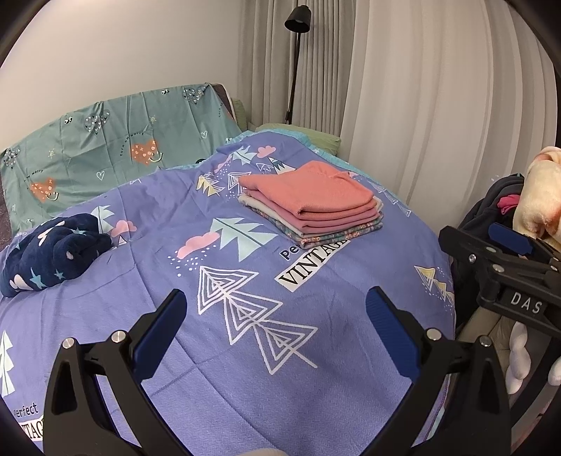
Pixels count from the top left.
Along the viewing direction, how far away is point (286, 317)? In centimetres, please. ~26.4 cm
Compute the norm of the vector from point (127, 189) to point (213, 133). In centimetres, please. ~60.3 cm
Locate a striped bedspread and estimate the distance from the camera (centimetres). There isn't a striped bedspread in this view.
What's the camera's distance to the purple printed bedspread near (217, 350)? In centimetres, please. ~22.1 cm
